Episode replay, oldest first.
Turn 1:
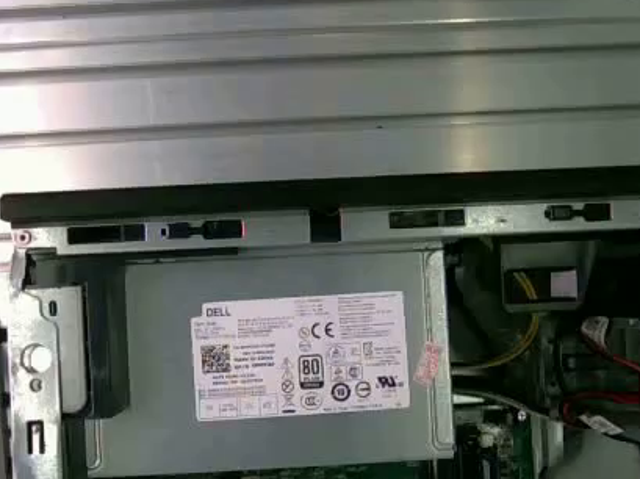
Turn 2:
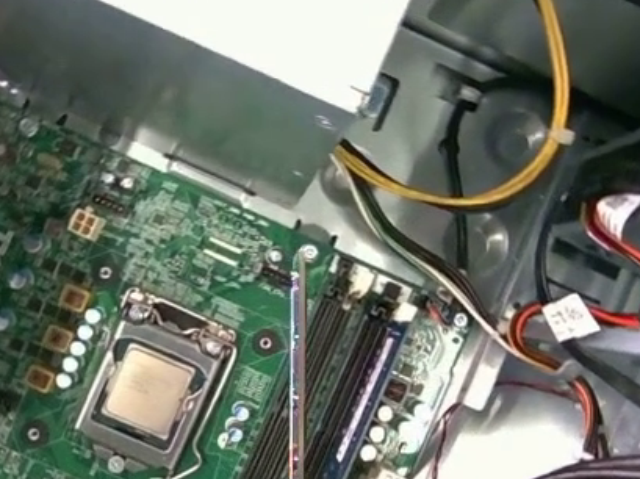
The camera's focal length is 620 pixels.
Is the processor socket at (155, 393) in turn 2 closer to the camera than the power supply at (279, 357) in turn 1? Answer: no
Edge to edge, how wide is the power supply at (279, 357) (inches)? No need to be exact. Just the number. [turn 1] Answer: 4
